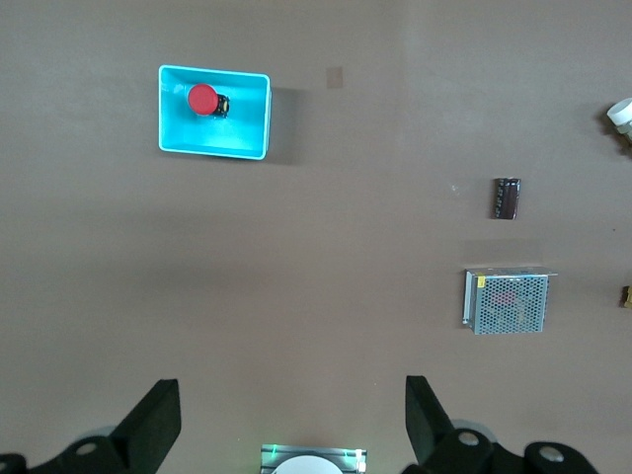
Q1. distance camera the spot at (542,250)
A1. Approx. 61.4 centimetres

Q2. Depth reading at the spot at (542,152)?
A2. Approx. 57.5 centimetres

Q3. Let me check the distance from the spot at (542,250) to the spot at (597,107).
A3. Approx. 22.4 centimetres

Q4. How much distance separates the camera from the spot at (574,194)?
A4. Approx. 59.0 centimetres

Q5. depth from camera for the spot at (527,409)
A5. Approx. 69.3 centimetres

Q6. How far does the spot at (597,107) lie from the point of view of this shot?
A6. Approx. 55.6 centimetres

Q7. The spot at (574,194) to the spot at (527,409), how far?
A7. Approx. 39.4 centimetres

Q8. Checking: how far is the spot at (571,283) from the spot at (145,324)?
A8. Approx. 72.3 centimetres

